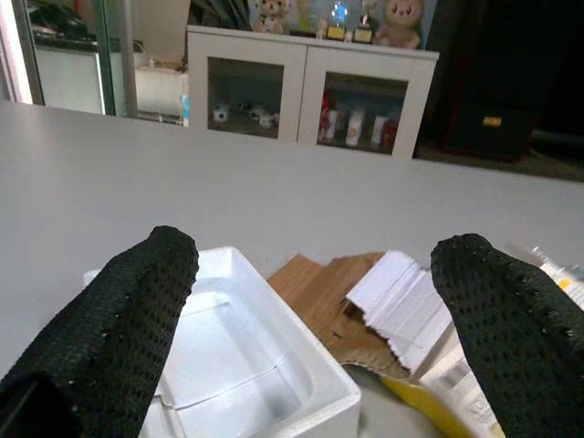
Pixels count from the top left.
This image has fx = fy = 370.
Between the spot at (249, 353) and the spot at (395, 15), the one lying at greater depth is the spot at (395, 15).
The camera is separated from the spot at (297, 374) by 8 inches.
Relative to the camera, the spot at (391, 361) is deeper than the spot at (151, 373) by 6 inches.
Looking through the camera, the spot at (419, 370) is about 8 inches away.
The spot at (318, 53) has a depth from the camera of 41 inches.
